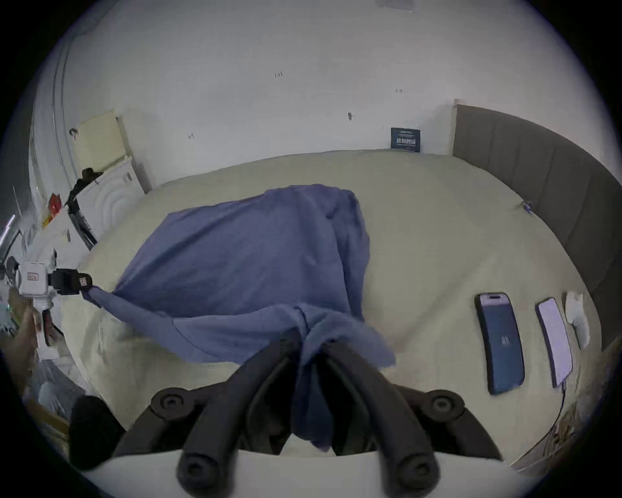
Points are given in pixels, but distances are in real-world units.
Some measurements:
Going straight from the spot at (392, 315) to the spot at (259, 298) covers 0.174 metres.
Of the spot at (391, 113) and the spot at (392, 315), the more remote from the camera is the spot at (391, 113).
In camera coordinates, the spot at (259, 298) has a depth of 0.230 metres.
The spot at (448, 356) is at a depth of 0.155 metres.
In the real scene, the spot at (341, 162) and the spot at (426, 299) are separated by 0.614 metres, point to point.
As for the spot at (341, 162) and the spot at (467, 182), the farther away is the spot at (341, 162).
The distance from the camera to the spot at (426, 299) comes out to 0.216 metres.
